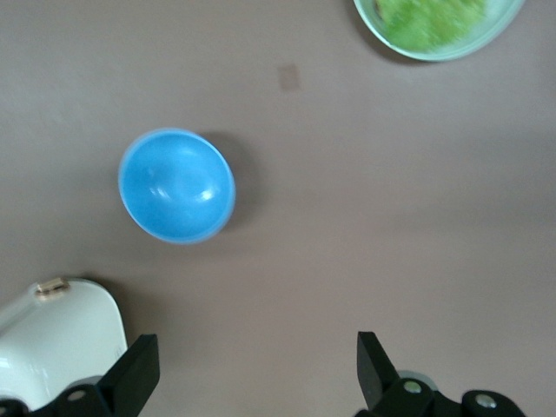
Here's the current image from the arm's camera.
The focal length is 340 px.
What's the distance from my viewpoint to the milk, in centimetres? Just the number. Milk not found.
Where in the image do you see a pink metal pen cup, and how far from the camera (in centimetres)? Pink metal pen cup not visible.
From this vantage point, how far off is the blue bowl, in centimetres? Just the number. 44
